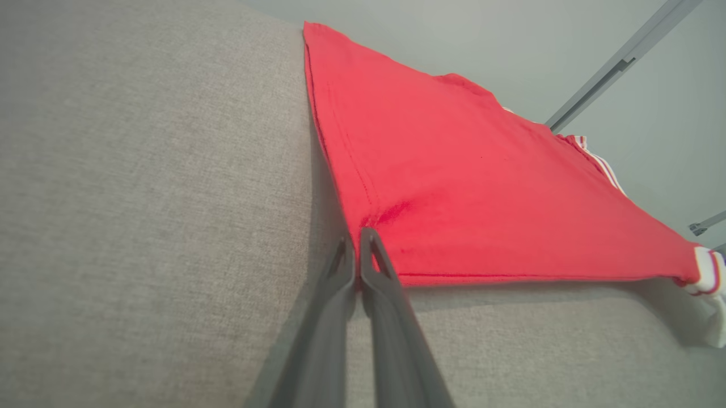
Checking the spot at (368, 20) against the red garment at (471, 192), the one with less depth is the red garment at (471, 192).
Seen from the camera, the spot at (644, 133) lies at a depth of 30.3 inches.
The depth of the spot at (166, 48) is 7.2 inches.
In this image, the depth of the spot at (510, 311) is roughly 6.5 inches.
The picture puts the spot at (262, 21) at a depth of 10.6 inches.
